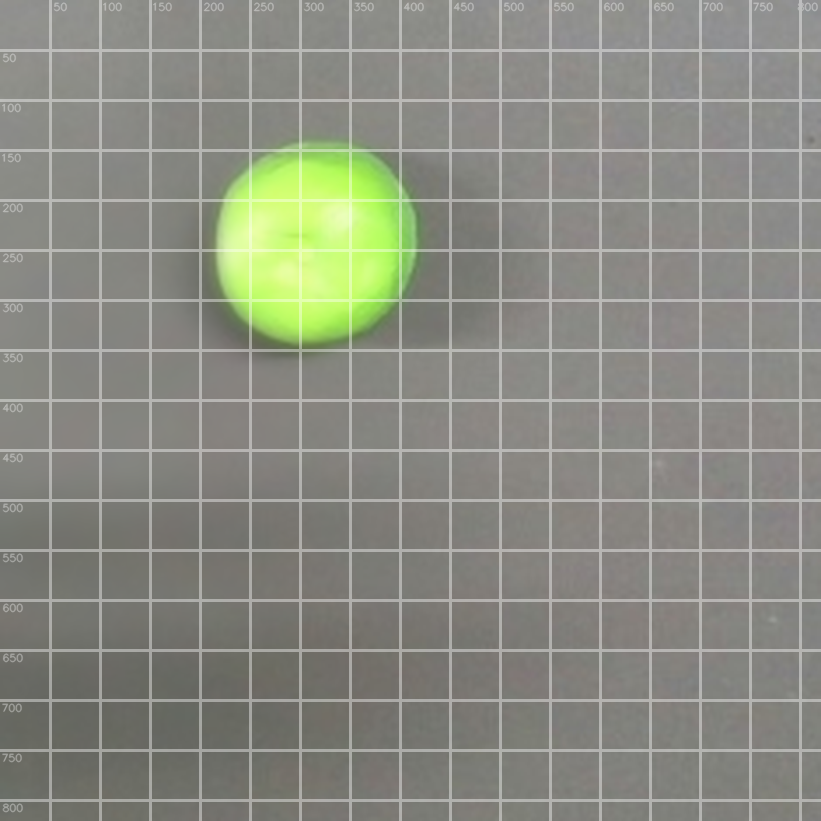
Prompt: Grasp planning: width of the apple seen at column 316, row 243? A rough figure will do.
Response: Around 75 millimeters, I'd say.

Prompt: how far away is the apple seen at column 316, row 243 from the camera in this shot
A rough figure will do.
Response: Roughly 481 millimeters.

